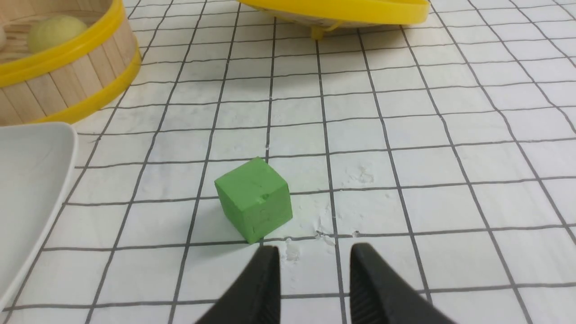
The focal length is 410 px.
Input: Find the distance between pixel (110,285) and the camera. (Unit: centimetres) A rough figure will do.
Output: 25
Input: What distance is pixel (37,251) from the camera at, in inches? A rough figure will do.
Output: 10
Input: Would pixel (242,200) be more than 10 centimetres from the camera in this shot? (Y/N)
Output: Y.
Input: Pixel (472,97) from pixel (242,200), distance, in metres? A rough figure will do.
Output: 0.23
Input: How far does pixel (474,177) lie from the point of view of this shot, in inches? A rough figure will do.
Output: 11
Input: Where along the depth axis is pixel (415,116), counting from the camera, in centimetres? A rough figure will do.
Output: 34
